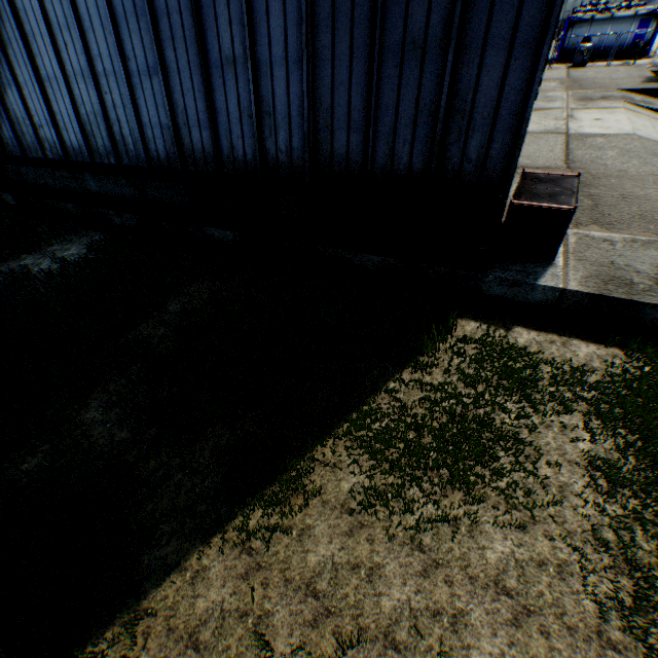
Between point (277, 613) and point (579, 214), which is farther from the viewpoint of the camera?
point (579, 214)

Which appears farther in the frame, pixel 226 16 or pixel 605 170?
pixel 605 170

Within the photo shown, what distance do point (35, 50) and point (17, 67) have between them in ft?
4.59

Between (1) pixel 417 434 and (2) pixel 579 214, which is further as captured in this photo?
(2) pixel 579 214

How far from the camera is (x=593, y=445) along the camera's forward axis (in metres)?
4.93

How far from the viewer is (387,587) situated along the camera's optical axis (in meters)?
3.94

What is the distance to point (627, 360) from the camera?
598 centimetres

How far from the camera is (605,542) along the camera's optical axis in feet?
13.1

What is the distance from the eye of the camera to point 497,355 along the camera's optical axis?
627 cm

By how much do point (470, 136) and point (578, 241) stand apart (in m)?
3.89

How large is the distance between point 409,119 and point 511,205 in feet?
9.05

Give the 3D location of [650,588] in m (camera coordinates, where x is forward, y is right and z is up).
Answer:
(3.49, 3.41, -2.75)

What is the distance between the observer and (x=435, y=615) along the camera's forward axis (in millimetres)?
3723

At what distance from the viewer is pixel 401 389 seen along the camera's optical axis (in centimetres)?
599

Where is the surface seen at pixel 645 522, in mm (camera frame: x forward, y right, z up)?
(4062, 3904, -2393)

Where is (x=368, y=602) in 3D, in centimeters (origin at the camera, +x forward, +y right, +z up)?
(386, 46, -321)

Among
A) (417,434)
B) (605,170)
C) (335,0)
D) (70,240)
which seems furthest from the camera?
(70,240)

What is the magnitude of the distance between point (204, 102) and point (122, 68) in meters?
2.76

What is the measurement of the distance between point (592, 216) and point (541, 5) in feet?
17.6

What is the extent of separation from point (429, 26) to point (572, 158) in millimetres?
8899

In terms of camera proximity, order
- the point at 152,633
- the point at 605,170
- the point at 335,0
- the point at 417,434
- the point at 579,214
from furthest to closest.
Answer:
the point at 605,170
the point at 579,214
the point at 335,0
the point at 417,434
the point at 152,633

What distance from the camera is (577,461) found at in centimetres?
479

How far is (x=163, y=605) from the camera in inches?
158
